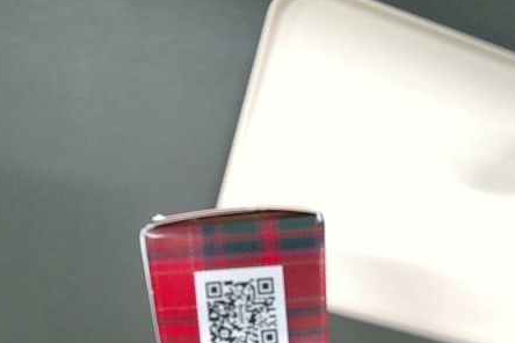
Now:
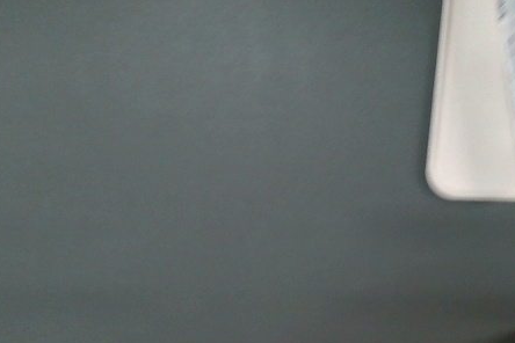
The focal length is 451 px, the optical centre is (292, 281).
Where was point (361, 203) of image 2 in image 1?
[132, 261]
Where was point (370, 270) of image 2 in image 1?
[132, 340]
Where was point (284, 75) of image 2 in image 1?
[58, 85]
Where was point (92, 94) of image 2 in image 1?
out of view
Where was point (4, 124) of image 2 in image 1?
out of view
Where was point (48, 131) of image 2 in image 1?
out of view
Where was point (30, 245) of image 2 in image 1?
out of view
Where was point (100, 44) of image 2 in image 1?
out of view
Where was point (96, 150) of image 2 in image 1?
out of view
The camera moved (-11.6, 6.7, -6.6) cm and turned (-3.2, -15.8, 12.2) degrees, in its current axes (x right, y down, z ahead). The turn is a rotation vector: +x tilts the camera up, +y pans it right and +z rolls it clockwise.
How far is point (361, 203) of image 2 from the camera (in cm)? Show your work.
In image 1: (132, 261)
Lens distortion: small
Corrected for the turn = (132, 261) rotated by (3.2, 15.8, -12.2) degrees = (258, 257)
Shift in x = 258 - 361 = -103 px
Pixels from centre = 258 - 292 = -34 px
Depth = (focal length * move right - pixels from centre * move ahead) / shift = (451 * (-11.6) - (-34) * (-6.6)) / (-103) = (-5231.6 - 224.4) / (-103) = -5456 / (-103) = 53.0 cm
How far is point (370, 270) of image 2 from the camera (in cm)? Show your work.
In image 1: (132, 340)
Lens distortion: small
Corrected for the turn = (132, 340) rotated by (3.2, 15.8, -12.2) degrees = (275, 330)
Shift in x = 275 - 370 = -95 px
Pixels from centre = 275 - 292 = -17 px
Depth = (focal length * move right - pixels from centre * move ahead) / shift = (451 * (-11.6) - (-17) * (-6.6)) / (-95) = (-5231.6 - 112.2) / (-95) = -5343.8 / (-95) = 56.3 cm
